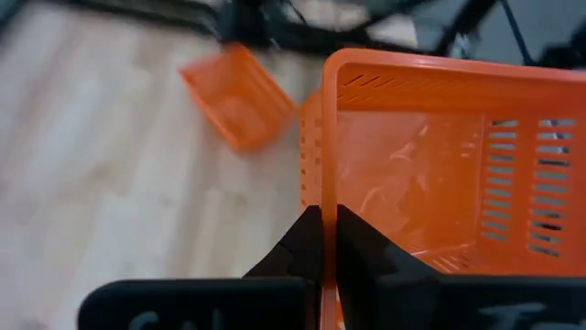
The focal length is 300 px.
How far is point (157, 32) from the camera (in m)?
0.54
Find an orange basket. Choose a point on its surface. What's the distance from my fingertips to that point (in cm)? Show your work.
Where the fingertips would meet: pixel (323, 219), depth: about 11.0 cm
Orange basket: pixel (247, 106), depth: about 49.3 cm
Ahead = object depth - fingertip depth = 49.3 - 11.0 = 38.3 cm
Right of the fingertips: about -9.0 cm
Down from the fingertips: about -12.1 cm
Total distance = sqrt(ahead^2 + right^2 + down^2) = sqrt(38.3^2 + (-9.0)^2 + (-12.1)^2) = 41.2 cm
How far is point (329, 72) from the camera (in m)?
0.09
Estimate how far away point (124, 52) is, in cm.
50.0
